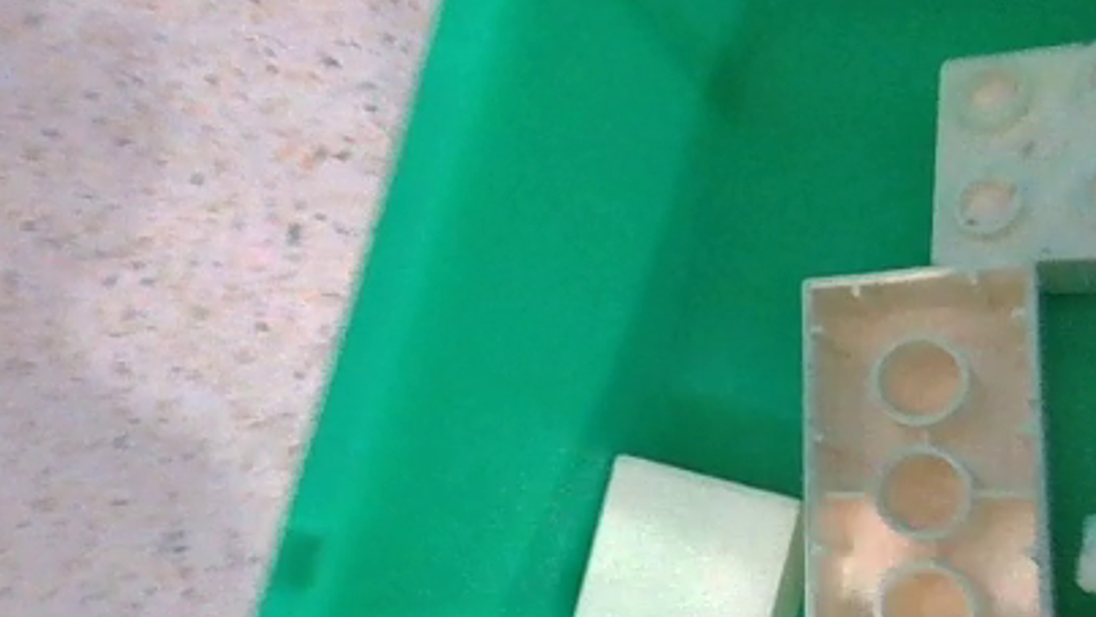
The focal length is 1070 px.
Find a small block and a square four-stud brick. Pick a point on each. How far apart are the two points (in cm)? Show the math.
Small block: pixel (675, 591), depth ≈ 16.6 cm
Square four-stud brick: pixel (1062, 159), depth ≈ 14.9 cm
Gap across the image ≈ 8.3 cm
Depth gap = 16.6 − 14.9 = 1.7 cm
Total distance = √(gap across the image² + depth gap²) = √(8.3² + 1.7²) = 8.5 cm
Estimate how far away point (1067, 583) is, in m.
0.150
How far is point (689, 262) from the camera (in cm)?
19.1
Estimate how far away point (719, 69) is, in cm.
19.0
